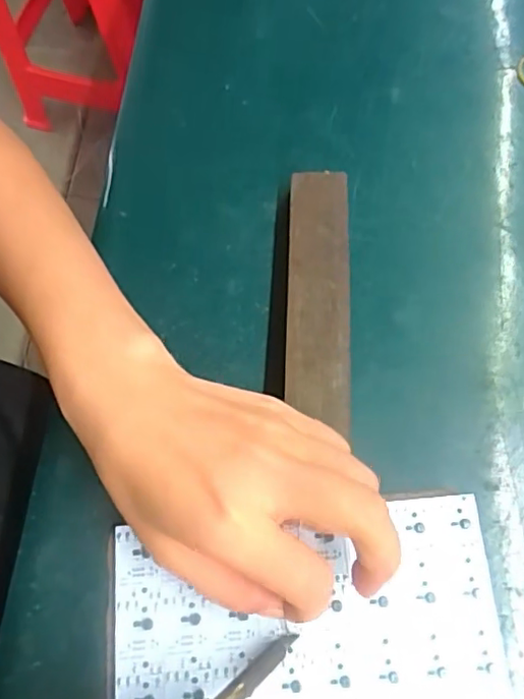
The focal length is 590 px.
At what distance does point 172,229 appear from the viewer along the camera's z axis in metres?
0.35

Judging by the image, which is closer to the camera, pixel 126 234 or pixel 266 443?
pixel 266 443

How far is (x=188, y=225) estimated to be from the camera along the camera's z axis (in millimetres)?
347

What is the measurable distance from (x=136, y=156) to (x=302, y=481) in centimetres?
23.9

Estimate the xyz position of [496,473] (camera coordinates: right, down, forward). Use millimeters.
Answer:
(116, 62, 290)

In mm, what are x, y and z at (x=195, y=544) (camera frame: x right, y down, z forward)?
(-24, 71, 213)

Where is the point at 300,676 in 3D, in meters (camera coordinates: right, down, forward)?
(0.017, 0.141, 0.253)

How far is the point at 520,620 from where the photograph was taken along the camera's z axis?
0.877 ft

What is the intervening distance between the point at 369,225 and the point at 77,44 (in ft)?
4.04

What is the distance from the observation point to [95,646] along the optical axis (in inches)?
10.61

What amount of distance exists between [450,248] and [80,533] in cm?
24.7

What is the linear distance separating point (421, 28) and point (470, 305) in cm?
19.6

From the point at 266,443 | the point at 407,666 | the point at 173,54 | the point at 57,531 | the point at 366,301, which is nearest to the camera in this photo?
the point at 266,443

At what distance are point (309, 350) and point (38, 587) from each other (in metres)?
0.17

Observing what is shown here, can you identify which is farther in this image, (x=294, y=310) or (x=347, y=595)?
(x=294, y=310)

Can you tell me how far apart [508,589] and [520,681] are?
0.125 ft

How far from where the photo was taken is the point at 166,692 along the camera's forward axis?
252mm

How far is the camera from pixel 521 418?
11.78 inches

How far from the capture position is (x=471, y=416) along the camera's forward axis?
30.0 cm

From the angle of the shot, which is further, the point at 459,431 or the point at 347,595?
the point at 459,431

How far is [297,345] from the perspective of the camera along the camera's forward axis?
29.0cm

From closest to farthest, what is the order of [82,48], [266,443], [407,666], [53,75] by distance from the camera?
[266,443]
[407,666]
[53,75]
[82,48]

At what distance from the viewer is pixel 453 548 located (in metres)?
0.27
